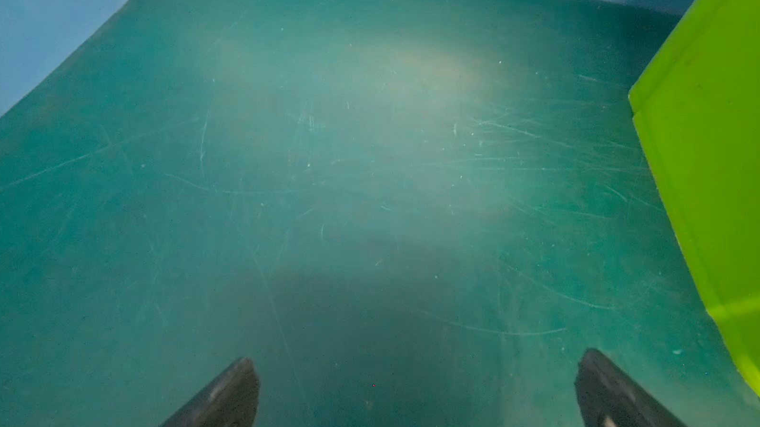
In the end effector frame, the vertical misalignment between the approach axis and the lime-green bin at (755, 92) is 5cm up.
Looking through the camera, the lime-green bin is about 16cm away.
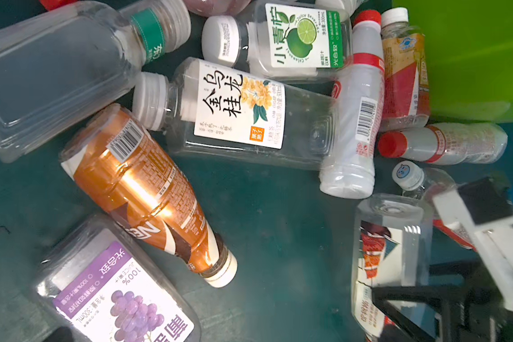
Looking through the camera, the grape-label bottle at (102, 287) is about 21cm away.
